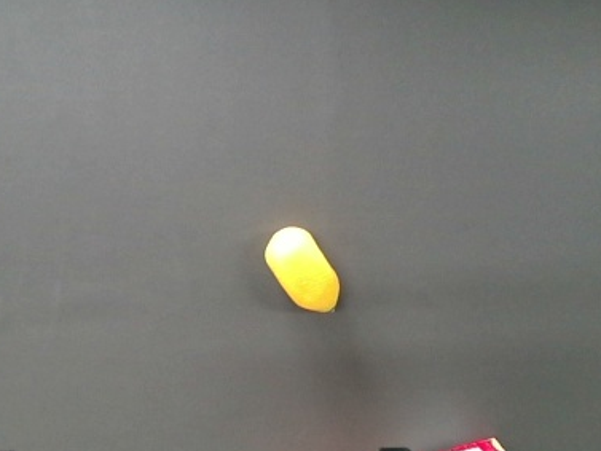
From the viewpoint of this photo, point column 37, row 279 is 561mm away.
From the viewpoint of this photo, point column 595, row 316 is 628mm away.
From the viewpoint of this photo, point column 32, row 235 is 555mm away.
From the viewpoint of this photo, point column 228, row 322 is 589mm away.
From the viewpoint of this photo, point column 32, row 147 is 545mm away.
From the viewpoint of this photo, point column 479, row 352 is 620mm away.
